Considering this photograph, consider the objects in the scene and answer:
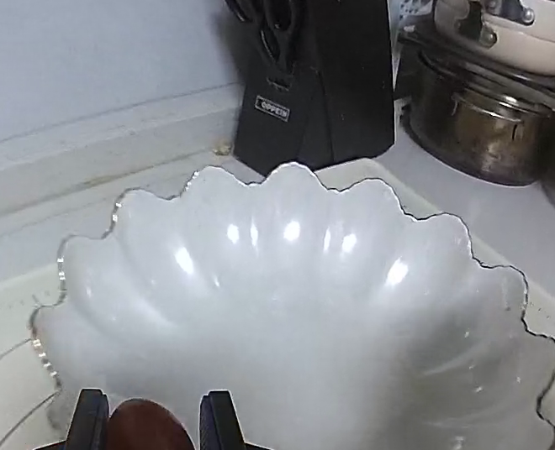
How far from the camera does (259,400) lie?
0.930 ft

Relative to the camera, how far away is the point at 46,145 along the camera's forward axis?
1.374 ft

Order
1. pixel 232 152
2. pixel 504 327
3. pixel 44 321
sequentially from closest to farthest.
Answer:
pixel 44 321
pixel 504 327
pixel 232 152

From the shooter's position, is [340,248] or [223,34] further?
[223,34]

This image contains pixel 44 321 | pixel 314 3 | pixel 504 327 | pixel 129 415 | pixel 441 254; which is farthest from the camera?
pixel 314 3

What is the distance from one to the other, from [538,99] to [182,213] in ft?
1.295

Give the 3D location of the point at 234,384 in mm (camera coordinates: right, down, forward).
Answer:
(-23, 92, 288)

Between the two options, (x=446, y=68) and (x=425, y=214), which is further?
(x=446, y=68)

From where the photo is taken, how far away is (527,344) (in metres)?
0.274

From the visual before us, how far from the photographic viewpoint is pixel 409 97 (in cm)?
65.5

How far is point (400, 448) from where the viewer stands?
0.264 meters

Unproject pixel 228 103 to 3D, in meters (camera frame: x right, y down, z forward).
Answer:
(-0.048, -0.128, 0.533)

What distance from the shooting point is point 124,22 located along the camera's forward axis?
418mm

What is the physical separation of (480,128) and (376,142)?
0.404 ft

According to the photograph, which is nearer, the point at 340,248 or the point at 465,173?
the point at 340,248

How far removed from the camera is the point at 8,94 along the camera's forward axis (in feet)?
1.238

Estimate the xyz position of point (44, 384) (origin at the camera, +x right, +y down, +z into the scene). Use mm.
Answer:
(-136, 95, 274)

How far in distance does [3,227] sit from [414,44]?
0.480 meters

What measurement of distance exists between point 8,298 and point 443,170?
1.552 ft

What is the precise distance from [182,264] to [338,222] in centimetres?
11.6

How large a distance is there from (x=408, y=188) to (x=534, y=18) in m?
0.242

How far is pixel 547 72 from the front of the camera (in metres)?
0.508

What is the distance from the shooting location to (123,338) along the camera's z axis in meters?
0.286
